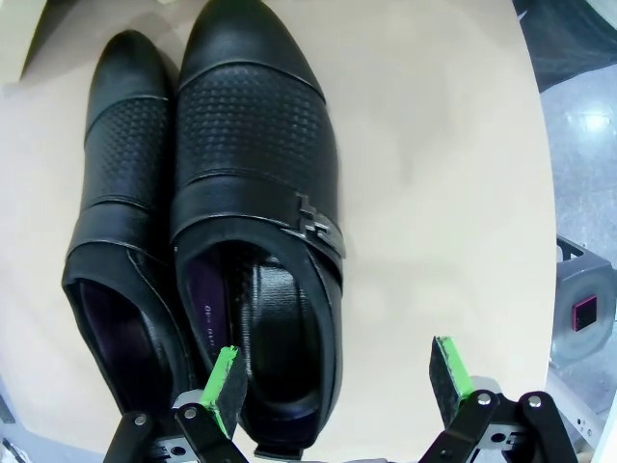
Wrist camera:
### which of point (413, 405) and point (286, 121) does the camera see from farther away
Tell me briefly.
My answer is point (413, 405).

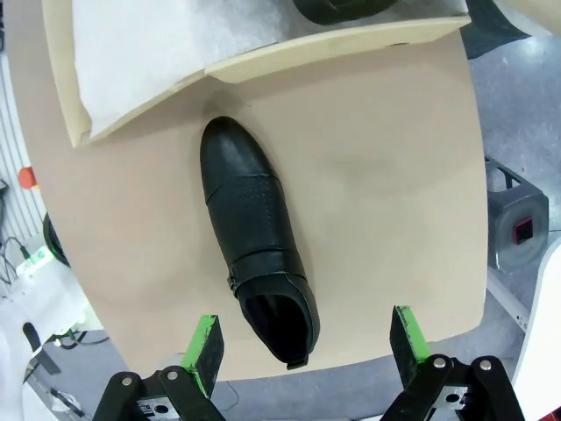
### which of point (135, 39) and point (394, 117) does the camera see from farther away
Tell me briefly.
My answer is point (394, 117).

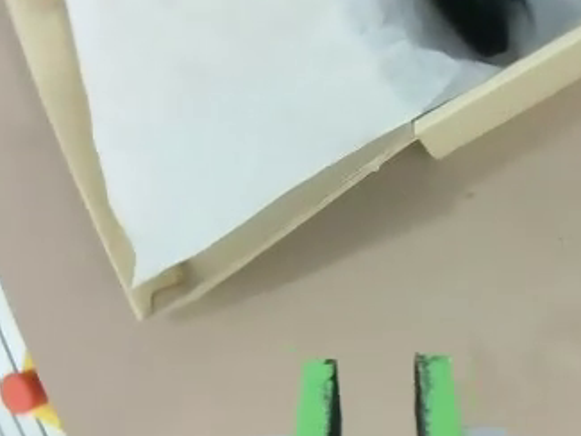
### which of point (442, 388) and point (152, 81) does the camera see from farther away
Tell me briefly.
My answer is point (152, 81).

